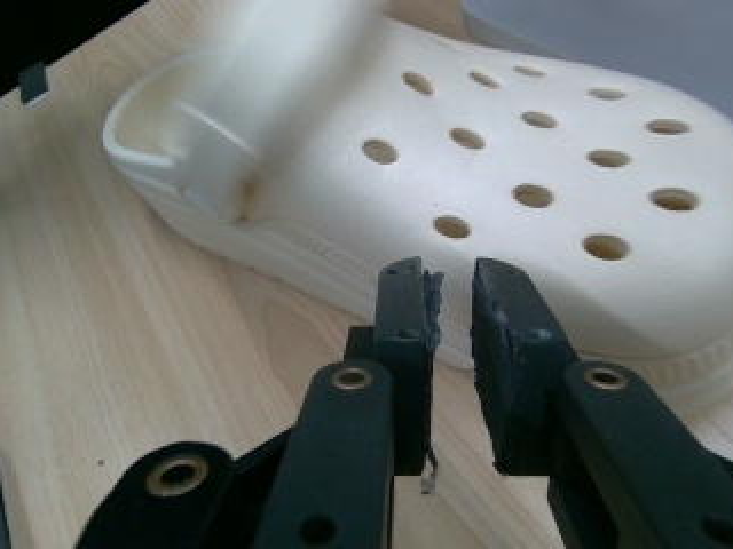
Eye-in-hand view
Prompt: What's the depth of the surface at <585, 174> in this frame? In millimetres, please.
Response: 124mm.

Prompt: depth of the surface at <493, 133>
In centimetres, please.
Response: 14.7cm.

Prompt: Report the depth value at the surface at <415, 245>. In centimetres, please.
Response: 12.8cm.

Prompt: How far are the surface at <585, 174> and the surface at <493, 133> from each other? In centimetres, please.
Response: 3.4cm.

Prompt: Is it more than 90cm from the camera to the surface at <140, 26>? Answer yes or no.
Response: No.

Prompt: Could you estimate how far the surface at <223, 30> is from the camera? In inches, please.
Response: 13.6in.

